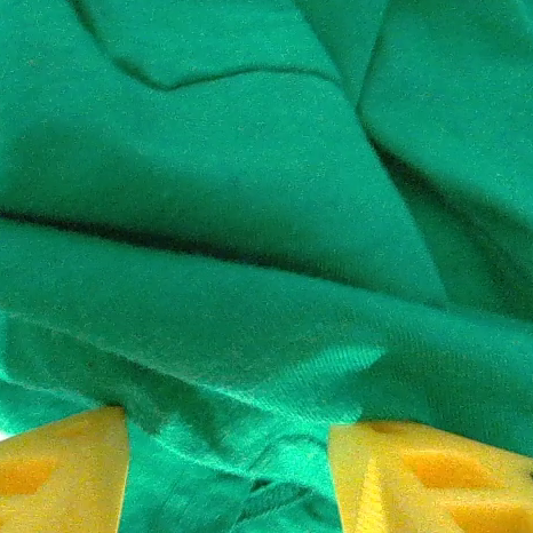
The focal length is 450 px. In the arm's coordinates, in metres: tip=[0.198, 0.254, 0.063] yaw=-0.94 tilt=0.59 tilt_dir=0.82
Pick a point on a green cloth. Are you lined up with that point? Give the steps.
Green cloth: pixel (254, 215)
Where the gripper would land: (227, 429)
Gap right in the image ≈ 0.008 m
Gap up in the image ≈ 0.040 m
Image right, in the arm's axes = (cos(yaw), sin(yaw)) = (cos(-0.94), sin(-0.94)) = (0.590, -0.808)
Image up, in the arm's axes = (-sin(yaw), cos(yaw)) = (0.808, 0.590)
Move = gap right · image right + gap up · image up = 0.008 · (0.590, -0.808) + 0.040 · (0.808, 0.590) = (0.037, 0.017) m
Target = tip + move = (0.198, 0.254) + (0.037, 0.017) = (0.235, 0.271) m
Distance to move = √(0.037² + 0.017²) = 0.041 m
Lined up (within 0.02 m)? 0.041 ≥ 0.02, so no
